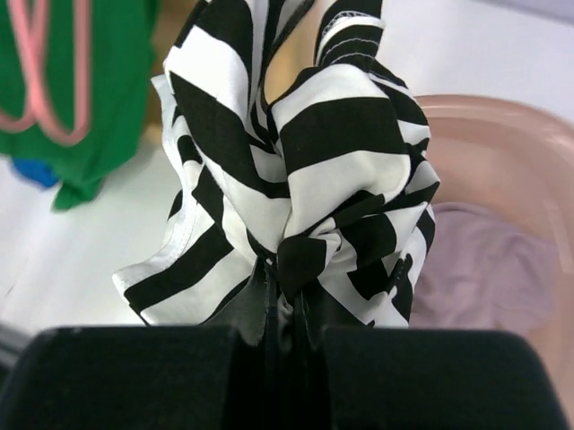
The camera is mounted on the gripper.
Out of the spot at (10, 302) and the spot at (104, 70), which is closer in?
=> The spot at (104, 70) is the nearer one.
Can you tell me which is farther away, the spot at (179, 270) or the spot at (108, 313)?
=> That's the spot at (108, 313).
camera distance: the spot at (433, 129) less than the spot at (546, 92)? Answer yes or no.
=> Yes
